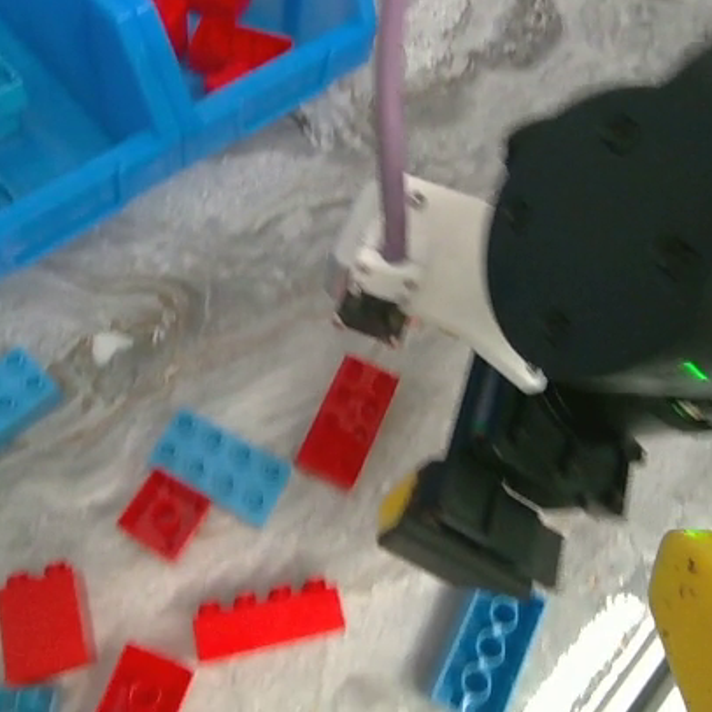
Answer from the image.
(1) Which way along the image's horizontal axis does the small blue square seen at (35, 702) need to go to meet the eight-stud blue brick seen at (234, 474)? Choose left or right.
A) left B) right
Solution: B
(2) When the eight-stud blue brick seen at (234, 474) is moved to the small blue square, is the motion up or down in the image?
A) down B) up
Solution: A
